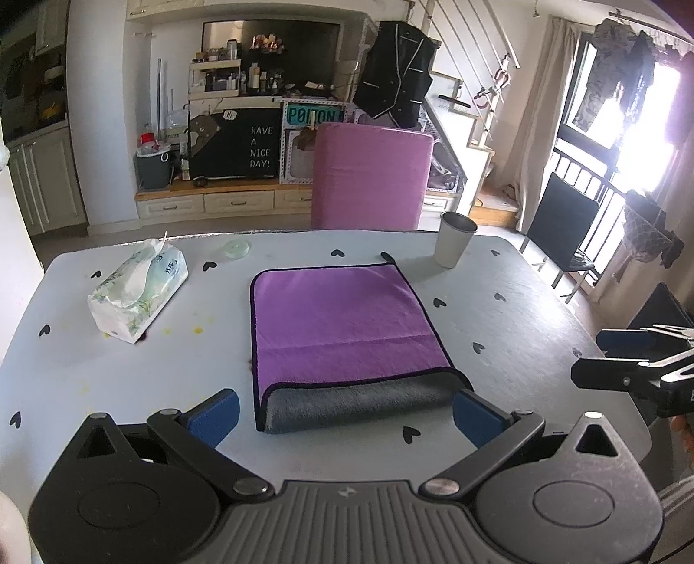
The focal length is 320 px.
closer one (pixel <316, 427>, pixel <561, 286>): pixel <316, 427>
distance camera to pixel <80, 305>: 17.7 inches
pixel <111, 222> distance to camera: 71.5 inches
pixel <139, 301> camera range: 16.4 inches
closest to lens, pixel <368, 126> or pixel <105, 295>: pixel <105, 295>
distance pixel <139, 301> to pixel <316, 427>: 12.5 inches
